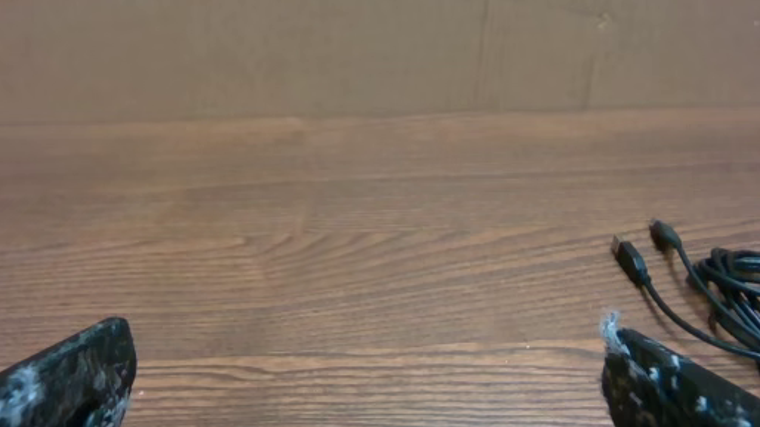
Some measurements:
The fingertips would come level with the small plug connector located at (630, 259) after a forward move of 22.0 centimetres.
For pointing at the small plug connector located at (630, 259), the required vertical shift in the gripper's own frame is down.
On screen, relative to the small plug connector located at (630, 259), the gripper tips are lower.
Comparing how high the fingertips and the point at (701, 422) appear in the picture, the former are higher.
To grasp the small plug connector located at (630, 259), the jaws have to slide right.
